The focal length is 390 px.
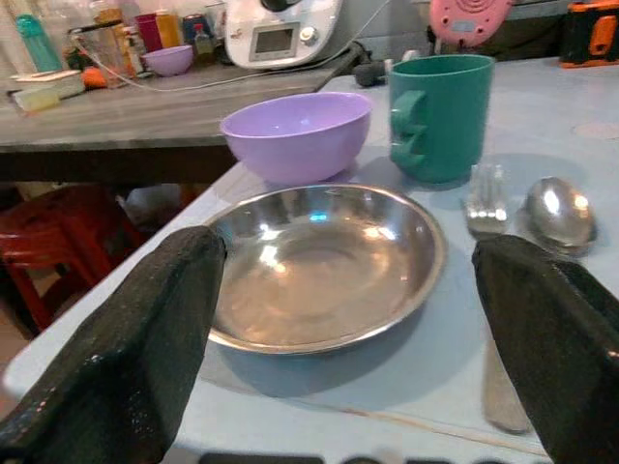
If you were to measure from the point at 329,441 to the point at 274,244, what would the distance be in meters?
0.146

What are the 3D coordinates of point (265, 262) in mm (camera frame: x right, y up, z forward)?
(-31, -26, 270)

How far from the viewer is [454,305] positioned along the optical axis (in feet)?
0.700

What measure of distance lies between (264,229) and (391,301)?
112 millimetres

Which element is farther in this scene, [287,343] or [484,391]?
[287,343]

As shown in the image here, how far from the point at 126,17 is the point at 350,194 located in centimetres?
124.6

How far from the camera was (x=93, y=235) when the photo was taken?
1.002 metres

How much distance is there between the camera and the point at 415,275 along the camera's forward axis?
0.739 ft

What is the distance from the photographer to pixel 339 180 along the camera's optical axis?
365mm

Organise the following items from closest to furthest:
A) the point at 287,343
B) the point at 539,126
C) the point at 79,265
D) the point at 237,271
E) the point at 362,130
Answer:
the point at 287,343
the point at 237,271
the point at 362,130
the point at 539,126
the point at 79,265

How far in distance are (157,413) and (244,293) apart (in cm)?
18.4

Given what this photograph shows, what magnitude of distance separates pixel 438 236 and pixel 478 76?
12.9 cm

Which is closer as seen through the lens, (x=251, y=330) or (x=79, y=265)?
(x=251, y=330)

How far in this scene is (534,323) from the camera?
7.4 cm

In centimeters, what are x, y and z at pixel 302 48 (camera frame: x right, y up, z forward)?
(-1.7, 37.0, 82.9)

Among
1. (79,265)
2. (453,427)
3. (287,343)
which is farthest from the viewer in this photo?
(79,265)

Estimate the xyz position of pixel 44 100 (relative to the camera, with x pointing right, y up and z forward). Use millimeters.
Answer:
(-636, 298, 940)

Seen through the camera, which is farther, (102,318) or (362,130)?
(362,130)

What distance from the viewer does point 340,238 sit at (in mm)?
275

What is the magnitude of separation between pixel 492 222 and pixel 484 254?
0.190 m

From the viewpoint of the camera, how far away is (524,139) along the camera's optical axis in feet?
1.296

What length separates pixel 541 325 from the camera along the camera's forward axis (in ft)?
0.235

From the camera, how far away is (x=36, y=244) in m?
0.954
